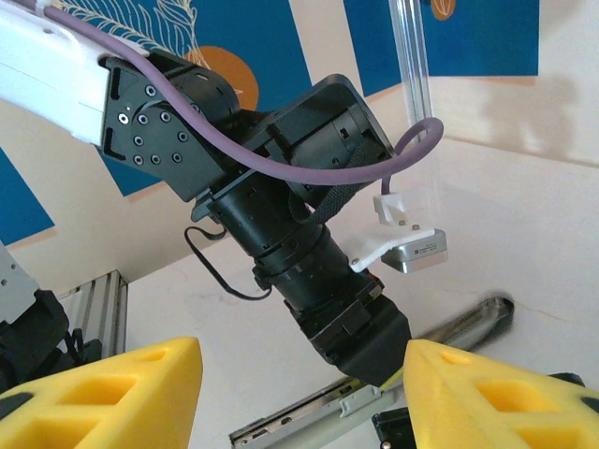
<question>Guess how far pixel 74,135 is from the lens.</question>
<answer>Looks like 216 millimeters.</answer>
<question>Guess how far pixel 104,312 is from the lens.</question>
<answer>Looks like 583 millimeters.</answer>
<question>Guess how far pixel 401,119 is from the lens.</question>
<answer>Looks like 844 millimeters.</answer>
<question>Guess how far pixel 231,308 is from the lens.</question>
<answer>Looks like 499 millimeters.</answer>
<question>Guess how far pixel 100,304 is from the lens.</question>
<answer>Looks like 610 millimeters.</answer>
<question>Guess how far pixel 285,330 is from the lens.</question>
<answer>Looks like 432 millimeters.</answer>
